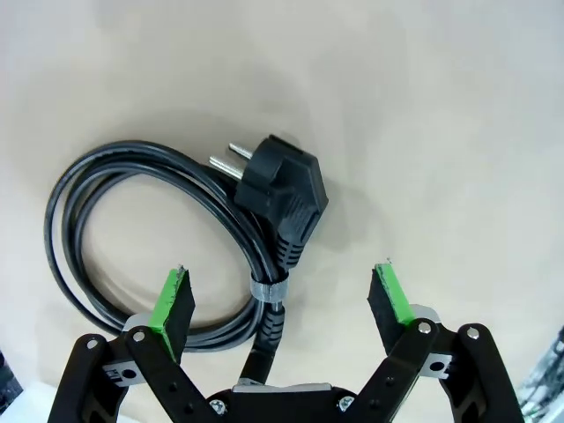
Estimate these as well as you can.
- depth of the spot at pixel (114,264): 19.0 centimeters
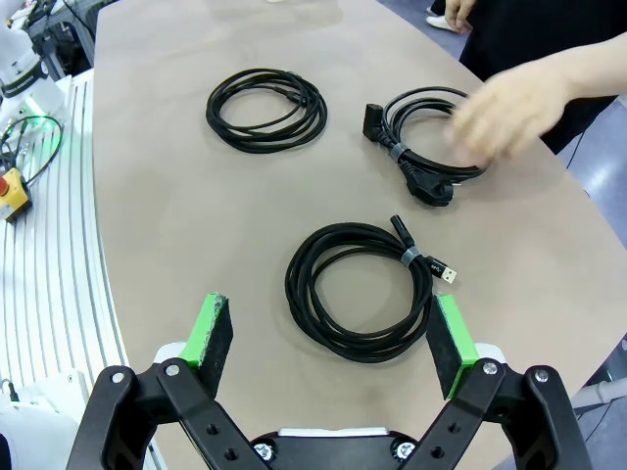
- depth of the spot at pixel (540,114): 29.5 centimeters
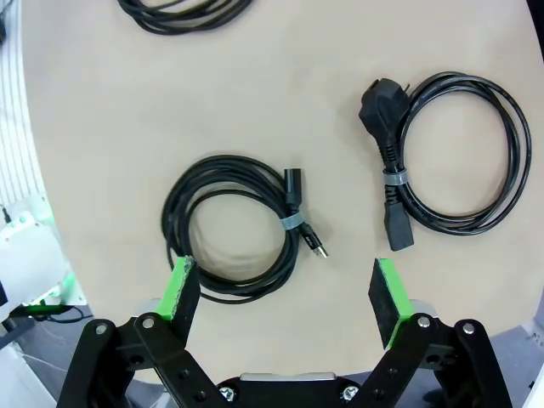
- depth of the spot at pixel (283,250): 27.5 centimeters
